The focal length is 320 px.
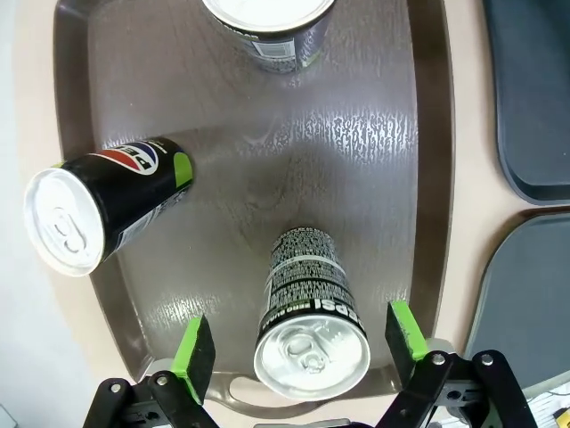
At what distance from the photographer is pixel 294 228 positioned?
0.240 metres

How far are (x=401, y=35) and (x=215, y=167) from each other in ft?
0.543

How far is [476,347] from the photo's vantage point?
0.273 meters

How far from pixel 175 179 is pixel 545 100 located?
0.299 meters

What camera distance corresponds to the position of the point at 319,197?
0.764ft

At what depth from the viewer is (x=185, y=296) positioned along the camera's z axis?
0.266 metres

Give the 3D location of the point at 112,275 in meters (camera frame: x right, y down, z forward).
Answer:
(-0.153, 0.050, 0.257)

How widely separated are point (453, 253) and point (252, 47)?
22.1cm

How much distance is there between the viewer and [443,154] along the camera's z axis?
0.666 ft

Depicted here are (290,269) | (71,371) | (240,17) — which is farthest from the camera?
(71,371)

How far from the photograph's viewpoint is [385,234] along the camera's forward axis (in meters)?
0.240

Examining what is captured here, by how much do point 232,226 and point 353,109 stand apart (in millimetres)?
124

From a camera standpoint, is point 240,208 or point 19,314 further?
point 19,314

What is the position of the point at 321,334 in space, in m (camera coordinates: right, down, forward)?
(0.016, 0.049, 0.129)

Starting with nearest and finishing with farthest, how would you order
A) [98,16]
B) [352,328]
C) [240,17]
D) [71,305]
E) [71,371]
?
[240,17] → [352,328] → [98,16] → [71,305] → [71,371]

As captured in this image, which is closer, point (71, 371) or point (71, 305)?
point (71, 305)

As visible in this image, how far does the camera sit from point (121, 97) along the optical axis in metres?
0.215

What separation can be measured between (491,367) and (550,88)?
0.251m

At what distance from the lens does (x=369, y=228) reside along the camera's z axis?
0.239m

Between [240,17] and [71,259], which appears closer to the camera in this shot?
[240,17]

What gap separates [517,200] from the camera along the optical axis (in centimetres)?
22.6

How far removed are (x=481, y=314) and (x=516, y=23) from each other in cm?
26.3

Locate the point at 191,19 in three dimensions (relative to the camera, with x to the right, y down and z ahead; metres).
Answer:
(-0.067, -0.143, 0.195)
